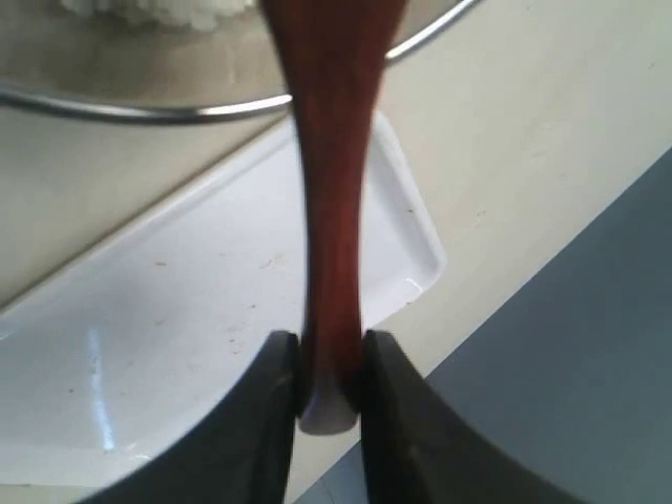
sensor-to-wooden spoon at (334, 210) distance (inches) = 3.5
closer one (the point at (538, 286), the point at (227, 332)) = point at (227, 332)
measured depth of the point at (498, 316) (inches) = 18.0
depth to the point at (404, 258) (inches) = 11.5
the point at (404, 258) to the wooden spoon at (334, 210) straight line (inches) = 8.2
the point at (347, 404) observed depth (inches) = 4.4
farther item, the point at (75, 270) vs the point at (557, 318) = point at (557, 318)
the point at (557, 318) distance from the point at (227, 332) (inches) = 11.7
